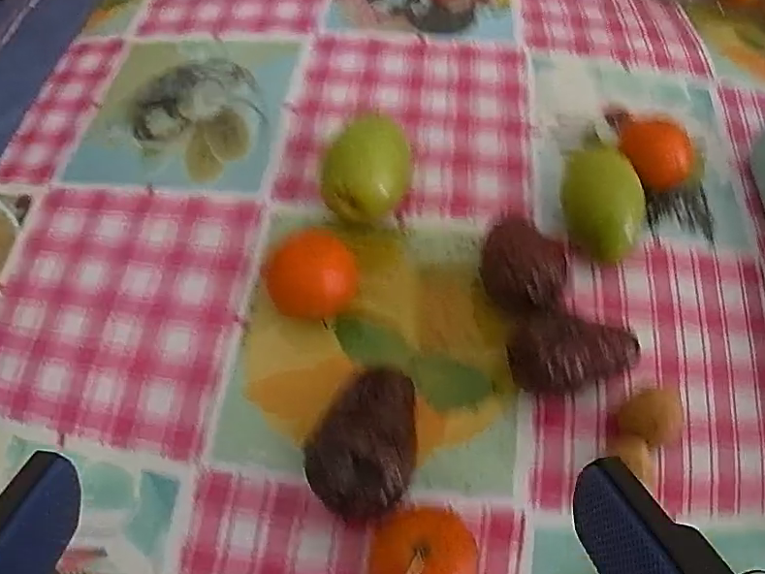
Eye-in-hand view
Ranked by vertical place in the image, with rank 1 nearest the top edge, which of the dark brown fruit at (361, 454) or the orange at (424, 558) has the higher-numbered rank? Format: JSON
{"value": "the orange"}
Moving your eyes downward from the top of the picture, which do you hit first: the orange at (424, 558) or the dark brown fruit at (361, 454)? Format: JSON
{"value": "the dark brown fruit"}
